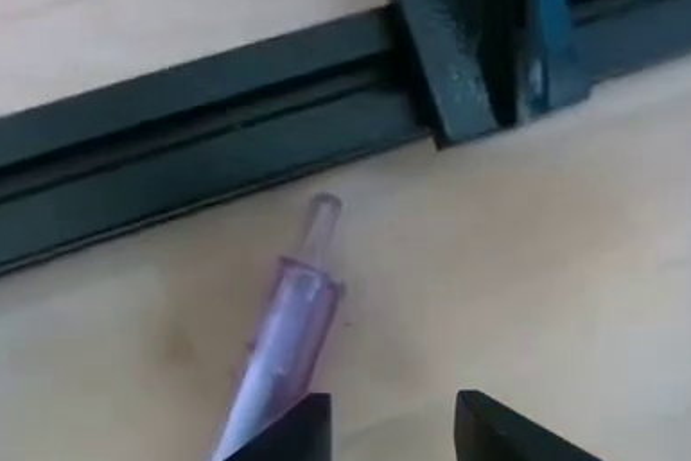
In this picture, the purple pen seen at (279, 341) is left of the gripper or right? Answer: left
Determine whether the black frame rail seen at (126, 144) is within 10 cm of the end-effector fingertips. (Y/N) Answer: Y
